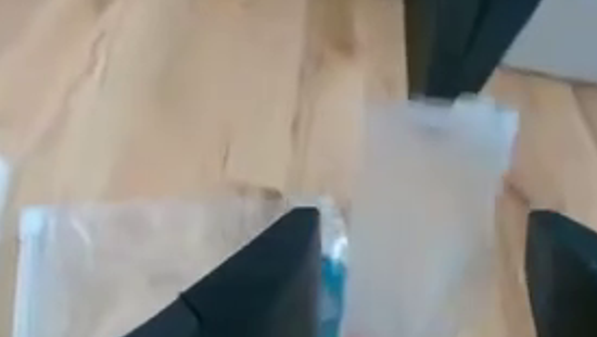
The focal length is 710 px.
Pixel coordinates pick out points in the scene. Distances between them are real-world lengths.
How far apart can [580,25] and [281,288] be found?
1.714 feet

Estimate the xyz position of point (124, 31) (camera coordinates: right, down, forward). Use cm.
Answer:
(-11.6, -9.3, 48.1)

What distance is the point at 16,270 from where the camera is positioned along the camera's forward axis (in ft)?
1.03

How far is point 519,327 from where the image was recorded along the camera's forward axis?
349 mm

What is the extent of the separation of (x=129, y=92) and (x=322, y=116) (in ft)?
0.39

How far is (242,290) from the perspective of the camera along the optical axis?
3.06 inches

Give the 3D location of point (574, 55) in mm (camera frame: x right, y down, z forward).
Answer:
(226, -92, 552)

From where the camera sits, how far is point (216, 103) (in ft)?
1.45

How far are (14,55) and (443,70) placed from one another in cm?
34.1

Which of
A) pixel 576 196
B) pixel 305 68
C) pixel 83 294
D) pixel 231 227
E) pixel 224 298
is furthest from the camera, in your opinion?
pixel 305 68

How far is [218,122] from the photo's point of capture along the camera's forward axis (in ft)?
1.40

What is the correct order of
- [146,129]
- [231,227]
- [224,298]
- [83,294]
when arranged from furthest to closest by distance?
[146,129] > [231,227] > [83,294] > [224,298]

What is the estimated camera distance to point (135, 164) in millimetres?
384

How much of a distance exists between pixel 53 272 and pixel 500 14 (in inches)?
9.09

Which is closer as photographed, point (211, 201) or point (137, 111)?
point (211, 201)

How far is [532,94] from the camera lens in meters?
0.54

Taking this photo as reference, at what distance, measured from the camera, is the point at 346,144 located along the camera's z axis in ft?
1.43

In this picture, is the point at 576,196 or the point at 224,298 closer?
the point at 224,298

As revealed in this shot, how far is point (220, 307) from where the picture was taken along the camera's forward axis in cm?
7.3

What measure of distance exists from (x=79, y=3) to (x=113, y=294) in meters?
0.26

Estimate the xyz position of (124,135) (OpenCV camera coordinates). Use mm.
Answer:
(-95, -19, 399)

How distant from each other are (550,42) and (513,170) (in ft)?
0.49

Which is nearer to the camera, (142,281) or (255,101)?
(142,281)
